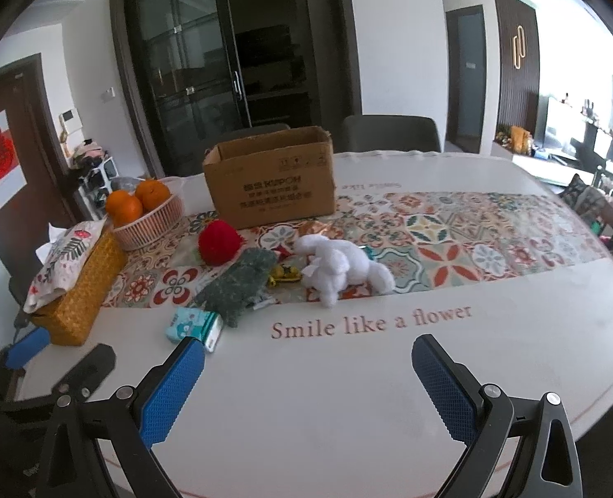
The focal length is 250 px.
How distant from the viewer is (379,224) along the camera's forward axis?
0.47m

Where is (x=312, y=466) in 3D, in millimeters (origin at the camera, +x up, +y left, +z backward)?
(-213, -6, -183)

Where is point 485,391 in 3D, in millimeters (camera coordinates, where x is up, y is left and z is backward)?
(-47, -61, -60)

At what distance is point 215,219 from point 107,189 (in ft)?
5.37

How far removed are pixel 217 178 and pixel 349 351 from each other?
357 millimetres

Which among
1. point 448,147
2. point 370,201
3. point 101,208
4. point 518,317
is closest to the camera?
point 518,317

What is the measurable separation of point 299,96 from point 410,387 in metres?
3.47

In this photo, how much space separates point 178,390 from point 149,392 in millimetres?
18

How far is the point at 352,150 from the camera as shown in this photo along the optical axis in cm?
82.1

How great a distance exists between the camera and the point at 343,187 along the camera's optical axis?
603 mm

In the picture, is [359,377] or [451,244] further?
[451,244]

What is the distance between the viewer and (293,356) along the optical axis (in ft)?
0.94

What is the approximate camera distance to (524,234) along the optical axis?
0.40 m

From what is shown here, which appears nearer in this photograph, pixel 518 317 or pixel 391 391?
pixel 391 391

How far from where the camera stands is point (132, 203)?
464 millimetres

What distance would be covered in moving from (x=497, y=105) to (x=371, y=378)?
3.08 m

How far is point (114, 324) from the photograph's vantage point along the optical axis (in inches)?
13.62

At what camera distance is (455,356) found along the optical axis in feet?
0.82

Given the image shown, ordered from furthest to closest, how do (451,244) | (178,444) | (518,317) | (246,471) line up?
1. (451,244)
2. (518,317)
3. (178,444)
4. (246,471)

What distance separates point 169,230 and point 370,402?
21.82 inches

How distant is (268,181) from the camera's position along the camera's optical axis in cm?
44.5

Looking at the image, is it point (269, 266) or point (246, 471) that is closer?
point (246, 471)

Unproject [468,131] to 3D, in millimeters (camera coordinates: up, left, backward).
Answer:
(1693, -2253, -2772)
